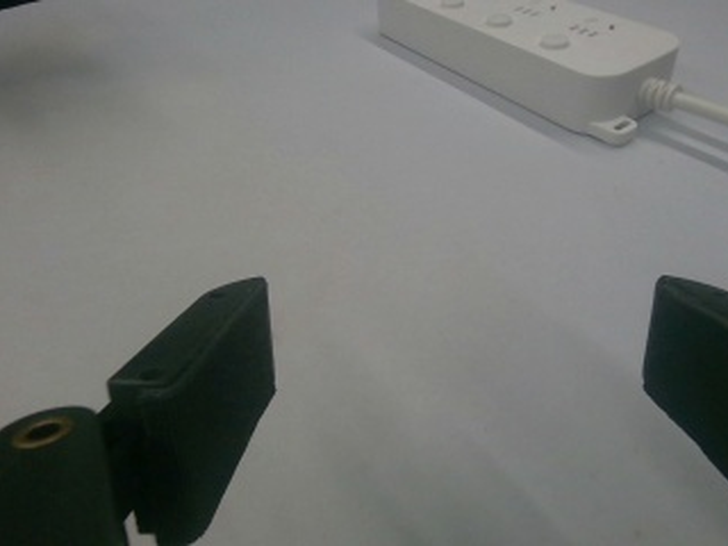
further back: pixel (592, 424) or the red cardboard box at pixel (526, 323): can't see any red cardboard box
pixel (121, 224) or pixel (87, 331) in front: pixel (87, 331)
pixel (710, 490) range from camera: 5 in
